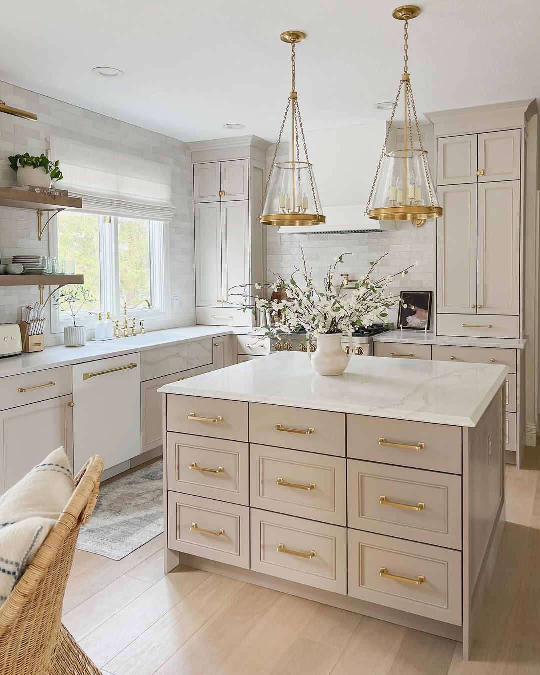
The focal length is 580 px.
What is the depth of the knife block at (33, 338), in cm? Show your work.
Edges: (31, 320), (31, 353)
Actual size ≈ 20.8 cm
Size in the image = 353 - 320 = 33 px
Depth = focal length × actual size / size in the image = 580 × 20.8 / 33 = 365.6 cm
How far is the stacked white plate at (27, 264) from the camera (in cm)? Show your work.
Edges: (12, 262), (47, 262)
Actual size ≈ 22.1 cm
Size in the image = 47 - 12 = 35 px
Depth = focal length × actual size / size in the image = 580 × 22.1 / 35 = 366.2 cm
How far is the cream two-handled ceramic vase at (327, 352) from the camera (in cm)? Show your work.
Edges: (308, 352), (351, 352)
Actual size ≈ 20.7 cm
Size in the image = 351 - 308 = 43 px
Depth = focal length × actual size / size in the image = 580 × 20.7 / 43 = 279.2 cm
